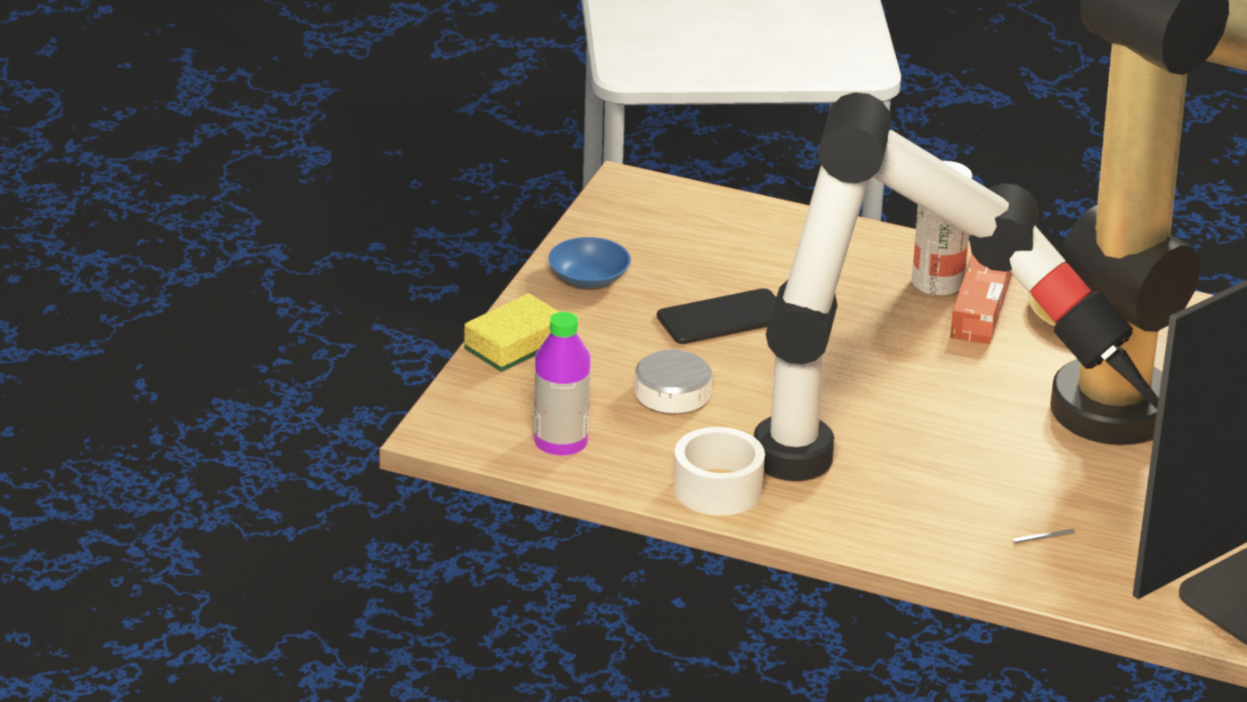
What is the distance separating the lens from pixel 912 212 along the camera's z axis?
18.723 feet

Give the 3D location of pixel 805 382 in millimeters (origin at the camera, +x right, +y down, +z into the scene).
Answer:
(193, 34, 3817)

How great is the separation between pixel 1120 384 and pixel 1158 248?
17.8 cm

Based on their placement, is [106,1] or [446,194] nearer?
[446,194]

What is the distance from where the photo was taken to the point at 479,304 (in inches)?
214.42

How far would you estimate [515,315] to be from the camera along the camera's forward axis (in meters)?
4.061

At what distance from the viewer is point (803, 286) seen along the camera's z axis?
3751 millimetres

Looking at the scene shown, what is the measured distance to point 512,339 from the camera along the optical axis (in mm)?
4020

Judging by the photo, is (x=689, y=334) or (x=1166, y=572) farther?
(x=689, y=334)

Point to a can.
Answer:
[672, 381]

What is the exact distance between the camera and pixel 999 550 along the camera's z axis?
12.388 feet

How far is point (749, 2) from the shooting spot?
17.397 ft

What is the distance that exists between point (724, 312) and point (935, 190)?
0.475m

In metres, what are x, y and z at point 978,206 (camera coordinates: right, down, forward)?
(0.370, -0.151, 3.758)

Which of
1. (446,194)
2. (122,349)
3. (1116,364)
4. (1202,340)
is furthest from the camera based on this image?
(446,194)

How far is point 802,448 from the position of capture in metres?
3.859

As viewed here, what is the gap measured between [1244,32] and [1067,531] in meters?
0.555

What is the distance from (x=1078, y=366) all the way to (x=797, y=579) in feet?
3.187

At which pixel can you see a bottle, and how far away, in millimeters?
(562, 388), 3848 millimeters
